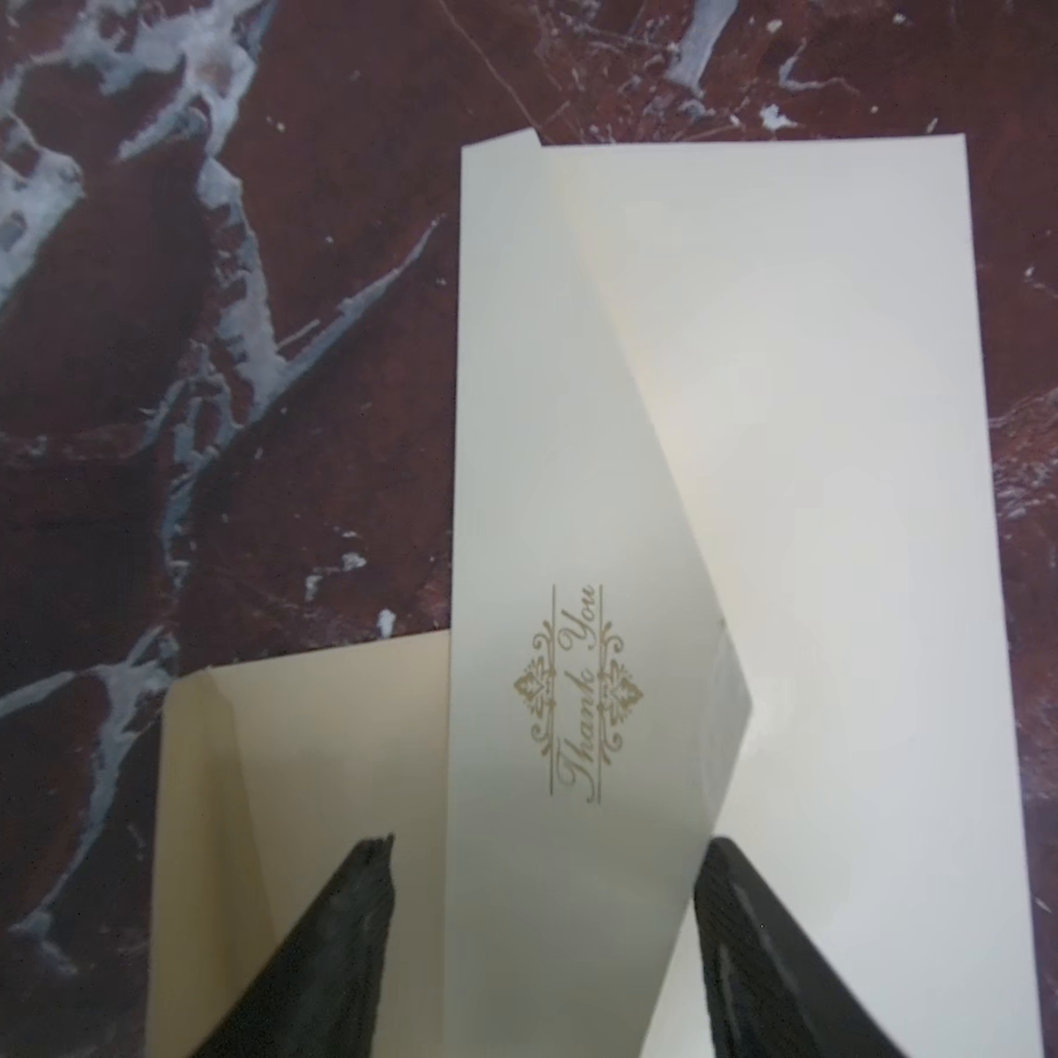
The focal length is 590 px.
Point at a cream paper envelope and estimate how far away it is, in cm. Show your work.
Pixel: (597, 714)
Opposite edges: (453, 594), (715, 600)
Size in the image = sqrt((715 - 453)^2 + (600 - 594)^2) = 262 px
Physical size: about 5.4 cm
Distance = focal length * physical size / size in the image = 590 * 5.4 / 262 = 12.2 cm
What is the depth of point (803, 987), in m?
0.064
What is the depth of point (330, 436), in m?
0.130
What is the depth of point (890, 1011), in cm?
11.2
